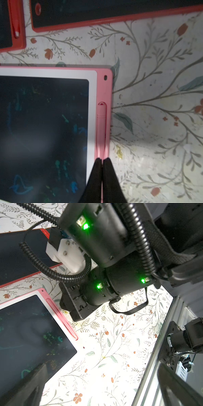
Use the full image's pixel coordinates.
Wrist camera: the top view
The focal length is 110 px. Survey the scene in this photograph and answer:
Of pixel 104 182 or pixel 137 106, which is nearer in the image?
pixel 104 182

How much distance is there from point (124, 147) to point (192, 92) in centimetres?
8.2

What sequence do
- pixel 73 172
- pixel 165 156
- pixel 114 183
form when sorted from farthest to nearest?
pixel 73 172 → pixel 165 156 → pixel 114 183

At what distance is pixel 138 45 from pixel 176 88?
0.051 meters

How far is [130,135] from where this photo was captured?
4.69 inches

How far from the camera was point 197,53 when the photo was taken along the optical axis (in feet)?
0.315

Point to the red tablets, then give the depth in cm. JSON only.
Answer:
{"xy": [105, 19], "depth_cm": 10.7}

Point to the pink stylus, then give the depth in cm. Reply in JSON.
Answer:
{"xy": [102, 126], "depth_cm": 12.0}

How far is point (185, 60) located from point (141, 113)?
5.9 centimetres

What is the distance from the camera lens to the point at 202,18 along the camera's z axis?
0.092m

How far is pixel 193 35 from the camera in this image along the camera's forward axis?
0.312 feet

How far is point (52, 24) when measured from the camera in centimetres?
11.9

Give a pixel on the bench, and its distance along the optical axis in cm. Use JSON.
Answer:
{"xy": [193, 140], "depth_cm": 10.5}

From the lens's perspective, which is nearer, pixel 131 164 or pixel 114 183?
pixel 114 183

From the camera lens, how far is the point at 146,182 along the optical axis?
0.397 ft

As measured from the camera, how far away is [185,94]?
0.102 m

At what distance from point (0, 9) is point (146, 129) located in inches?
7.98

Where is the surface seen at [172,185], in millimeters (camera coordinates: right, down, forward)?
(73, 80, 115)

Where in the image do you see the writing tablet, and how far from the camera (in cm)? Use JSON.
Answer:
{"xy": [52, 71], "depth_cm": 12.7}

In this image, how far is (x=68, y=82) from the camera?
0.124 meters

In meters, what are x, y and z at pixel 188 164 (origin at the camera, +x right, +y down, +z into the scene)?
(0.085, 0.057, 0.109)
